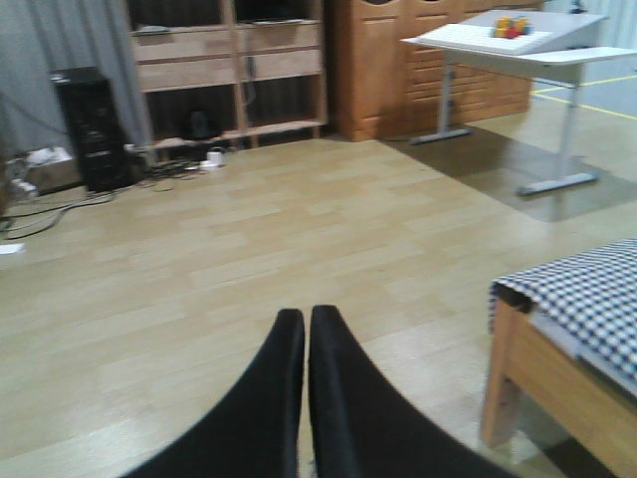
how far apart the white desk seen at (518, 44) and the spot at (197, 73)
Reply in plain English. (Use missing if it's out of view.)
=> Straight-line distance, the white desk seen at (518, 44) to the spot at (197, 73): 5.5 ft.
From the camera's point of view, is the brown wooden cabinet seen at (398, 61) or the spot at (30, 386) farther away? Answer in a sentence. (Use missing if it's out of view.)
=> Of the spot at (30, 386) and the brown wooden cabinet seen at (398, 61), the camera is farther from the brown wooden cabinet seen at (398, 61).
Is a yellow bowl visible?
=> no
